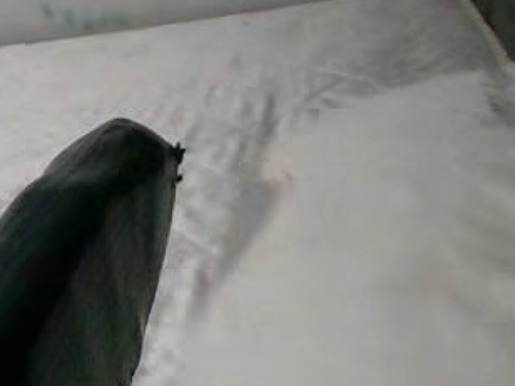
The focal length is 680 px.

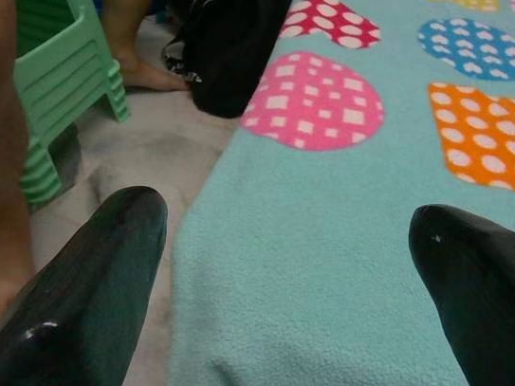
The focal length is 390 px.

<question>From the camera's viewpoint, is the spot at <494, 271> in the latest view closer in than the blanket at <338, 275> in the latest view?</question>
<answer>yes</answer>
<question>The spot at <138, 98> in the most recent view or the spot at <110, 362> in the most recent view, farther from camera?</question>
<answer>spot at <138, 98> in the most recent view</answer>
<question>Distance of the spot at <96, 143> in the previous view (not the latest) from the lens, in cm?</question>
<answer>9.1</answer>
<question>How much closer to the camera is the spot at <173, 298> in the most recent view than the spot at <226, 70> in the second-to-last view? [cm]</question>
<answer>86.4</answer>
